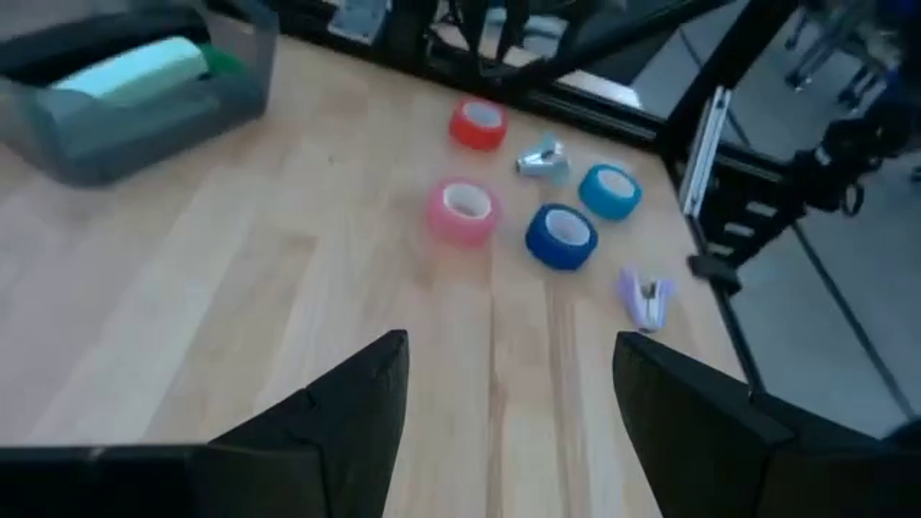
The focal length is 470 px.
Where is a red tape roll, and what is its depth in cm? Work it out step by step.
Position in the image: (478, 120)
Opposite edges: (454, 114), (504, 134)
Size in the image = √((504 - 454)² + (134 - 114)²) = 54 px
True size ≈ 5.5 cm
Depth = focal length × true size / size in the image = 470 × 5.5 / 54 = 47.9 cm
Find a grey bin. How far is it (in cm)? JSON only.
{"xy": [91, 146], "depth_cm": 29.9}
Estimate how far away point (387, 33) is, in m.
0.528
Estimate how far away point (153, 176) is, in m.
0.341
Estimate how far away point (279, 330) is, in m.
0.295
